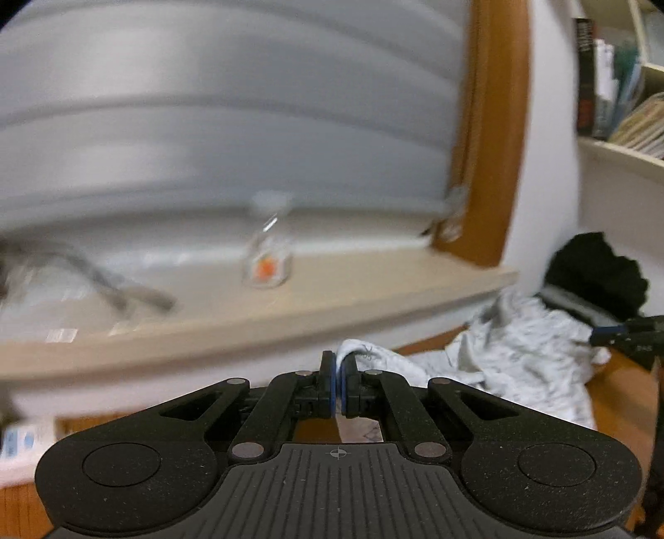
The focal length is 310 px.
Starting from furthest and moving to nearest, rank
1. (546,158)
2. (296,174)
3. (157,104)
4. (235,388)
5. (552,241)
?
(552,241), (546,158), (296,174), (157,104), (235,388)

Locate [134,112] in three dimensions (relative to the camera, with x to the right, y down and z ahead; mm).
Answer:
(-189, -149, 205)

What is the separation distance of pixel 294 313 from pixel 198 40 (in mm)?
281

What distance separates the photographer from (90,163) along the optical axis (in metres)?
0.197

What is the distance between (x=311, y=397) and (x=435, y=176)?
437mm

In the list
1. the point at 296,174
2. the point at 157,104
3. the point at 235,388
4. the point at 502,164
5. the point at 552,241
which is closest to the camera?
the point at 235,388

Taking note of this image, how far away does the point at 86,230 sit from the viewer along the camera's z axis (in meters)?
0.225

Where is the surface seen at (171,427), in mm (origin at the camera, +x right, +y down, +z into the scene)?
(-42, 38, 61)

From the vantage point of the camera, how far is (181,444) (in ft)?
0.181

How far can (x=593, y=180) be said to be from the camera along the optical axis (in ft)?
2.327

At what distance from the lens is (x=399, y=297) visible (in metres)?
0.328

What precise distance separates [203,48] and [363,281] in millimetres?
303

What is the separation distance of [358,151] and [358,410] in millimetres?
329

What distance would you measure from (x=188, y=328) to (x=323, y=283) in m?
0.147

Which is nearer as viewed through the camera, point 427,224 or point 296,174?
point 296,174

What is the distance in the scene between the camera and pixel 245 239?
13.51 inches

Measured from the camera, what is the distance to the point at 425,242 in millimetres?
528

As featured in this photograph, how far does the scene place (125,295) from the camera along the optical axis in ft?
0.695

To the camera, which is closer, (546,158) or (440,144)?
(440,144)

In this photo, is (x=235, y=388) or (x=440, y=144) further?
(x=440, y=144)

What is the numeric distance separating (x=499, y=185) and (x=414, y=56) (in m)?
0.235

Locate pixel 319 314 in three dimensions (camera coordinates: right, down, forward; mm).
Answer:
(-19, 36, 276)

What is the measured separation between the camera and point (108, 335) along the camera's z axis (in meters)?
0.175
